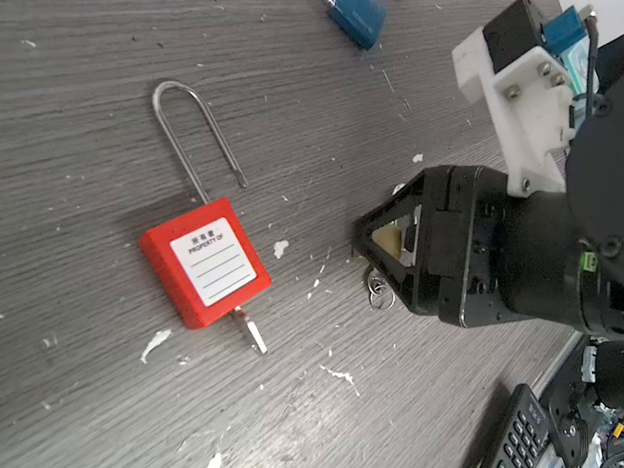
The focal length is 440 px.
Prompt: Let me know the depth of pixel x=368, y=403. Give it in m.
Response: 0.260

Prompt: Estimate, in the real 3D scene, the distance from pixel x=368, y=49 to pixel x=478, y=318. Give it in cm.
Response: 20.6

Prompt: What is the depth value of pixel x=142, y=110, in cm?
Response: 23.0

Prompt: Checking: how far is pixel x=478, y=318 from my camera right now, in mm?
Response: 179

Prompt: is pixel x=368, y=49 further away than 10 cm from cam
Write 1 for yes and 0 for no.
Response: 1

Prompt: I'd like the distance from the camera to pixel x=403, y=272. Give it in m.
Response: 0.224

